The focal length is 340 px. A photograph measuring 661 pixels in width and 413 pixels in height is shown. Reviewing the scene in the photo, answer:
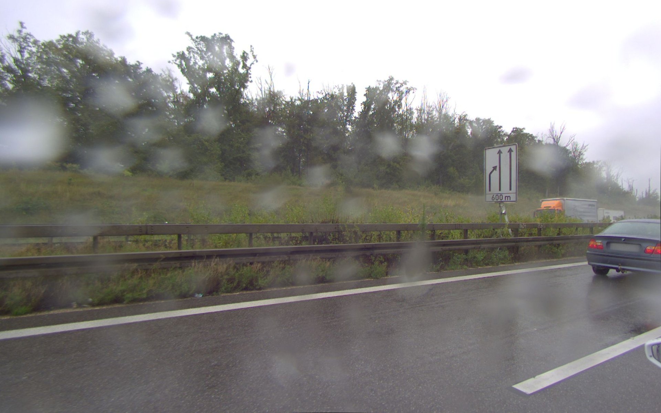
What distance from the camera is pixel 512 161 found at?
12.0m

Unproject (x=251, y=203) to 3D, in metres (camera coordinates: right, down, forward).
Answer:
(-8.07, -0.51, 33.72)

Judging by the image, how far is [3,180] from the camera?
26673 millimetres

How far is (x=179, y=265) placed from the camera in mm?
6232

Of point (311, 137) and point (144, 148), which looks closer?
point (144, 148)

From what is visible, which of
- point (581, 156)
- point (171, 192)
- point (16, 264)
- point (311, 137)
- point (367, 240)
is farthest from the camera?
point (311, 137)

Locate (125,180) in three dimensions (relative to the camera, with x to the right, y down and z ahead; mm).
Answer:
(-19543, -2612, 31975)

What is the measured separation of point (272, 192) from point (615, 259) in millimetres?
32649

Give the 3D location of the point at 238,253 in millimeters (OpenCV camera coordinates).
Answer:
(-1855, 829, 6622)

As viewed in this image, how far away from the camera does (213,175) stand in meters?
39.4

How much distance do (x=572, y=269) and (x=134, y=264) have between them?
9.24 meters

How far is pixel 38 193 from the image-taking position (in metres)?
24.4

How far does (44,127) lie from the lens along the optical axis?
117 ft

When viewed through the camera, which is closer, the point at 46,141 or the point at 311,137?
the point at 46,141

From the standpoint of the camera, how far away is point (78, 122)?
43386 millimetres

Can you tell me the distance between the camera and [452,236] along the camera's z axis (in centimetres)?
1128

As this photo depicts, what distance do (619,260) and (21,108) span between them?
48.2m

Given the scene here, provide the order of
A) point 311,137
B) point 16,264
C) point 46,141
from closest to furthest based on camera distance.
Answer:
point 16,264 → point 46,141 → point 311,137

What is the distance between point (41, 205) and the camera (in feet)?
80.6

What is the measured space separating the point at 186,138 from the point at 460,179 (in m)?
42.0

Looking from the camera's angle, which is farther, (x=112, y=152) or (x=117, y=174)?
(x=112, y=152)

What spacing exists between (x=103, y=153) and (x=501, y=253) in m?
47.7

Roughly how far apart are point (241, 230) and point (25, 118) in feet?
140
